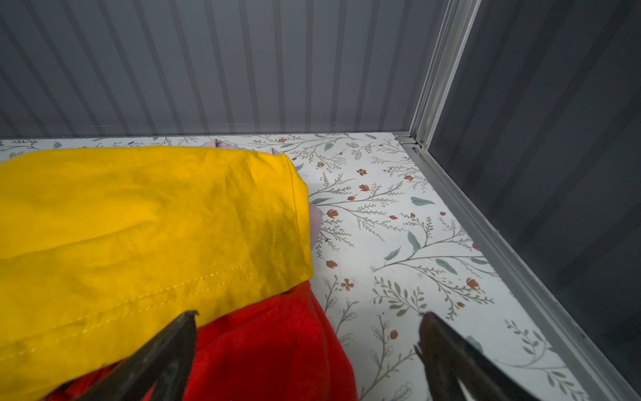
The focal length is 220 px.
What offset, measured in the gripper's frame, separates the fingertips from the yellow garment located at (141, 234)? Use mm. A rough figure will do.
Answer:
The fingertips need to go 86 mm left, 17 mm up and 36 mm forward.
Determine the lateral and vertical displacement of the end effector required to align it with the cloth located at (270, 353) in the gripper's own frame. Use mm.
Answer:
To center the cloth located at (270, 353) on the tool axis, the gripper moves 19 mm left and 38 mm down.
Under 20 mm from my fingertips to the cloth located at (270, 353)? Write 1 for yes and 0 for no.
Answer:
0
